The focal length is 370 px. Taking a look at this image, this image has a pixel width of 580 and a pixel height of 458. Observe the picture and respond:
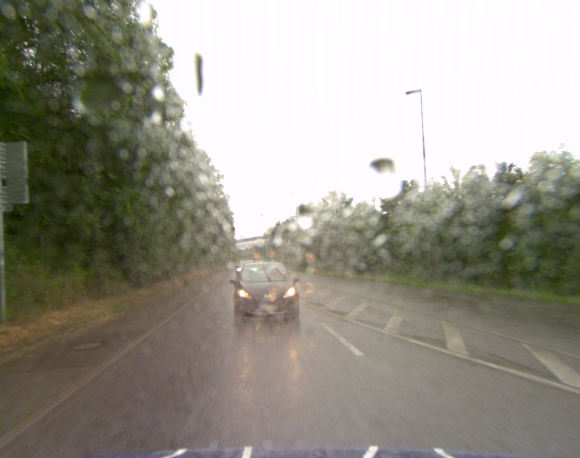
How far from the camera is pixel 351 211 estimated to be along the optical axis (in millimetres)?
39889

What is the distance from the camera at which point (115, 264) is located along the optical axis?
600 inches

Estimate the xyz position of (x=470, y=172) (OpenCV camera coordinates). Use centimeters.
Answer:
(788, -241, 1788)

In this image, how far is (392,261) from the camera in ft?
92.7

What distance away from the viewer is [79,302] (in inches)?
422

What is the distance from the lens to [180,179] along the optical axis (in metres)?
21.1

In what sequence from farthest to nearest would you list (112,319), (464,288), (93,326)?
(464,288) > (112,319) > (93,326)

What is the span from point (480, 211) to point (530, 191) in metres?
2.16

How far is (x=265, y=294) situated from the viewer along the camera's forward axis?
31.9 feet

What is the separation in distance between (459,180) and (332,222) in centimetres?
2129

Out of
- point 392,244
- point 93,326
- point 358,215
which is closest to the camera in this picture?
point 93,326

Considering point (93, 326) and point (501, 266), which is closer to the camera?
point (93, 326)

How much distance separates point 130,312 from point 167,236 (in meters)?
9.40

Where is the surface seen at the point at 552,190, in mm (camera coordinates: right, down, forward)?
(10205, -1425, 16112)

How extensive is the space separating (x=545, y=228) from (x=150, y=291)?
16.8m

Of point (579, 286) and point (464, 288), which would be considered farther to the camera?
point (464, 288)

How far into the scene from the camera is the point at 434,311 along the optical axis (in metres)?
10.8

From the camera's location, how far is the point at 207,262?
42819mm

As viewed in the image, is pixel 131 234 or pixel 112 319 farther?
pixel 131 234

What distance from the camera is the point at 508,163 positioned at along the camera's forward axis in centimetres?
1656

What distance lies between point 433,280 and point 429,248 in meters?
1.61

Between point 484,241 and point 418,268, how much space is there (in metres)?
3.54

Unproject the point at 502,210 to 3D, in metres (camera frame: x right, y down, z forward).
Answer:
(8.93, -0.71, 17.13)
